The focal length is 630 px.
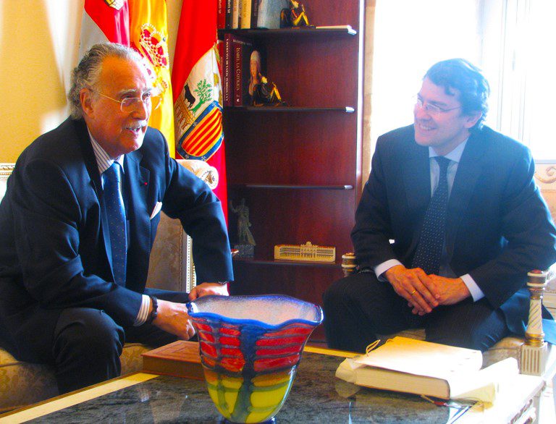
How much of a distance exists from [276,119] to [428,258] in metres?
1.63

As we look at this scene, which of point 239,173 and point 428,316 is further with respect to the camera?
point 239,173

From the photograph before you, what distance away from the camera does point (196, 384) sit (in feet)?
4.38

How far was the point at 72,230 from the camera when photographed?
5.79 feet

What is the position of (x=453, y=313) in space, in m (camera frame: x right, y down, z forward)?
(0.57, 0.33, 2.03)

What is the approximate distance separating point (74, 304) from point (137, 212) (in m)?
0.38

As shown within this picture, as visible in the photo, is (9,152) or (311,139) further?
(311,139)

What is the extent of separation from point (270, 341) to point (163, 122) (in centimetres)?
207

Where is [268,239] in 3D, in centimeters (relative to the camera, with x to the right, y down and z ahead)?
(-5, 16, 367)

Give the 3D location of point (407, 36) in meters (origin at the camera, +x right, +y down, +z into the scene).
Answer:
(0.77, -1.04, 3.72)

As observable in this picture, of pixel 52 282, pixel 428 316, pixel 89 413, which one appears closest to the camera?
pixel 89 413

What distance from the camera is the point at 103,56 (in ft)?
6.32

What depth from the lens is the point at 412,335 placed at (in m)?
2.05

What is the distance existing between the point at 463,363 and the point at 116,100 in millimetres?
1251

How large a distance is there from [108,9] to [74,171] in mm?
1026

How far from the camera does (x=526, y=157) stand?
216 centimetres

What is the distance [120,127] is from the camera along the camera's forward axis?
6.29ft

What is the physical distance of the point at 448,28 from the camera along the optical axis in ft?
12.1

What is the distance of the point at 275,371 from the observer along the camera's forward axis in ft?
3.42

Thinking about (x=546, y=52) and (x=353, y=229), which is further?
(x=546, y=52)

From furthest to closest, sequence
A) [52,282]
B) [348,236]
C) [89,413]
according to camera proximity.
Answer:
[348,236] → [52,282] → [89,413]

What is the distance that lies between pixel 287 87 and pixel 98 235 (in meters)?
1.92

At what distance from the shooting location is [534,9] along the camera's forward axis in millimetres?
3508
